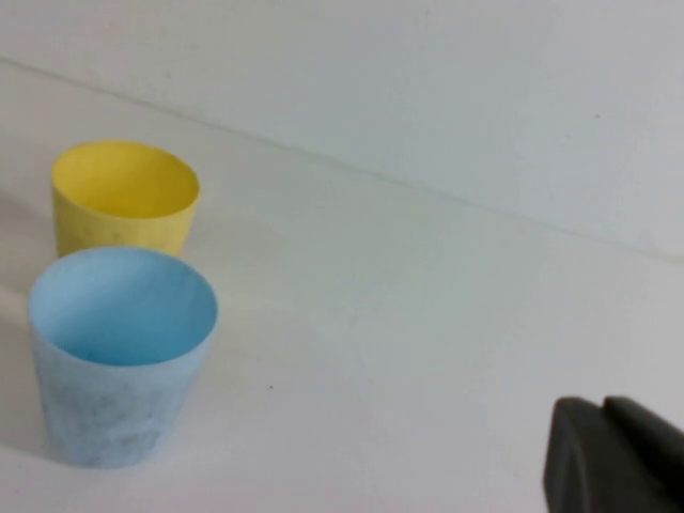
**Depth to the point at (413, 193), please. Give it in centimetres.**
58.9

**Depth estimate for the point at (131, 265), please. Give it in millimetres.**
305

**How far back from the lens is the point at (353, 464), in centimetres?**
34.4

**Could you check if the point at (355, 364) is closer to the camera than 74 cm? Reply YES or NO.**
YES.

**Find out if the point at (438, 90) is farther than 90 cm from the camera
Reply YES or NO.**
NO.

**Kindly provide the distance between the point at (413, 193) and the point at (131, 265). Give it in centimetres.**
33.5

